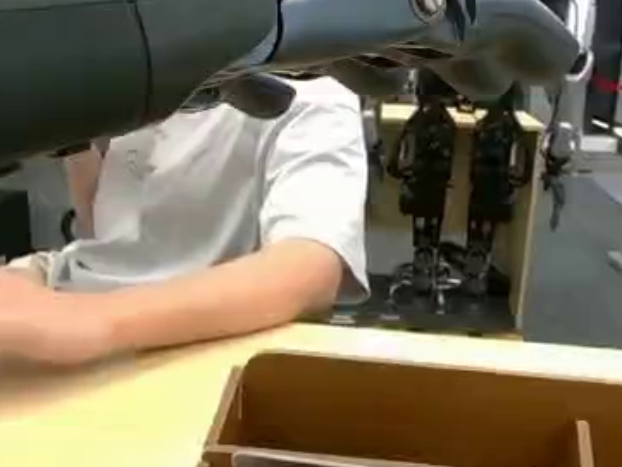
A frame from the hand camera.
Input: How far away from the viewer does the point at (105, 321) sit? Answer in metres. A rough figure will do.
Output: 0.53 m
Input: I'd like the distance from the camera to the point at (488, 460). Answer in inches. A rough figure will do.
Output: 7 in
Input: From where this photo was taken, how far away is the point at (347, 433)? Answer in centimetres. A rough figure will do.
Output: 20 cm
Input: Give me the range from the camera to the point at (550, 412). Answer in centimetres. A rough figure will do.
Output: 18 cm
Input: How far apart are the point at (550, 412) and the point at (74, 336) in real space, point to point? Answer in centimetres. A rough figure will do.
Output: 39 cm
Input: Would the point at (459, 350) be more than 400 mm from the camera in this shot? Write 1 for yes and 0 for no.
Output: 1
